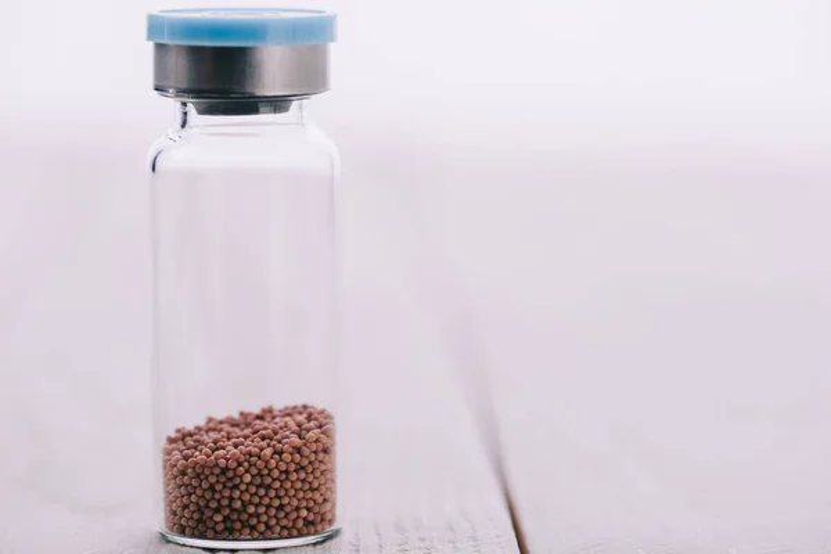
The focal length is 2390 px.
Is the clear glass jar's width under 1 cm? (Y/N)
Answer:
N
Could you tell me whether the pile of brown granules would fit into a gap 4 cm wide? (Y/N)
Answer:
Y
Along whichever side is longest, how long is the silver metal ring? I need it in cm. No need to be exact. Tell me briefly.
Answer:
2 cm.
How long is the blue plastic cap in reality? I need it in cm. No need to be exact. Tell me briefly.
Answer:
Somewhere around 2 cm.
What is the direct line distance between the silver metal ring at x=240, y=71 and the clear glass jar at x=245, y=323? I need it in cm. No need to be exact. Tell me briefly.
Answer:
Roughly 4 cm.
